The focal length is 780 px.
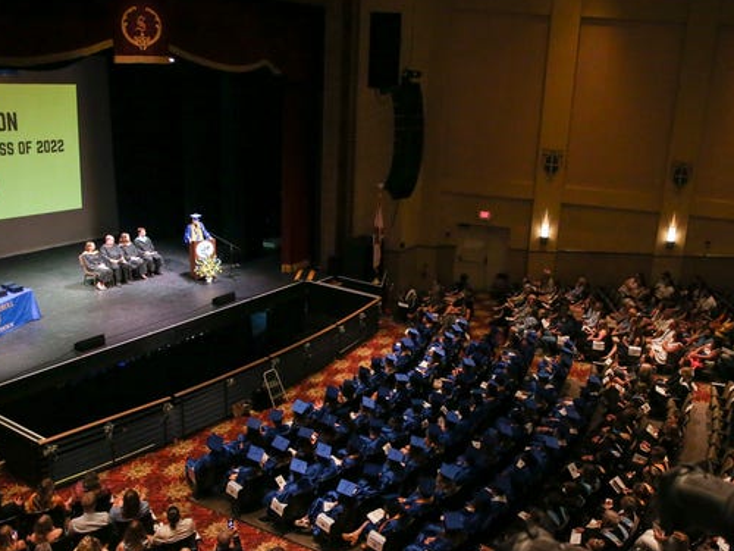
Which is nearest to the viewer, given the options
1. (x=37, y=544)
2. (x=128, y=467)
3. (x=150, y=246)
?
(x=37, y=544)

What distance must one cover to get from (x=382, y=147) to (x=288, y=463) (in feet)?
29.5

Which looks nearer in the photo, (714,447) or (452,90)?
(714,447)

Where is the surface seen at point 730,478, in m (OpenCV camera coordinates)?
(3.86, 2.15, 8.19)

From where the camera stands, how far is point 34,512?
782 cm

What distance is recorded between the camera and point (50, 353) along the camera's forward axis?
38.6 ft

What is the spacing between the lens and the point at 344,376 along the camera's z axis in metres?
13.2

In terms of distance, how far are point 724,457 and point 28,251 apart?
13.9m

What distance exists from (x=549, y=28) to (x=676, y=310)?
6.42 metres

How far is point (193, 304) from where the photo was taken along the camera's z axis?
47.1 ft

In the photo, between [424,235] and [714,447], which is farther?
[424,235]

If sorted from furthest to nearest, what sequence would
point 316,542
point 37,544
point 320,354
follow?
point 320,354 > point 316,542 > point 37,544

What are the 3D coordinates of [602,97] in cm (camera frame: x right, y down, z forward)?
(504, -380, 1662)

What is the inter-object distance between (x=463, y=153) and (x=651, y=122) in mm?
4064

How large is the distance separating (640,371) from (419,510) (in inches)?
185

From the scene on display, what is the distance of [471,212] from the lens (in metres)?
17.7

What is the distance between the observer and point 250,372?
38.3ft

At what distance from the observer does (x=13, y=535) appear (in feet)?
25.0

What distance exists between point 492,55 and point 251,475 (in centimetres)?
1130

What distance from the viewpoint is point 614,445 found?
30.0ft

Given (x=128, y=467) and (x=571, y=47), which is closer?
(x=128, y=467)

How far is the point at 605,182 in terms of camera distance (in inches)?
672

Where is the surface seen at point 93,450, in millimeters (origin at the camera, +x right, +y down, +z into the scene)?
(-3369, 2153, 9796)
